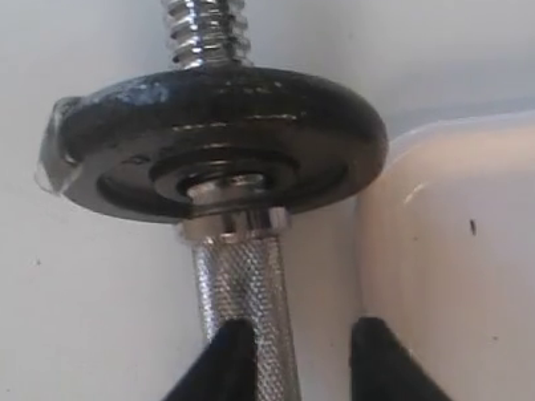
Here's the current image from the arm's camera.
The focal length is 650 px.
Along the gripper's forward direction, how far do the fingertips have left to the black disc at <125, 149>?
Roughly 4.0 cm.
Is the closest approach of the TCP's axis to the black disc at <125, 149> within 3 cm? Write 1 for yes and 0 for no.
0
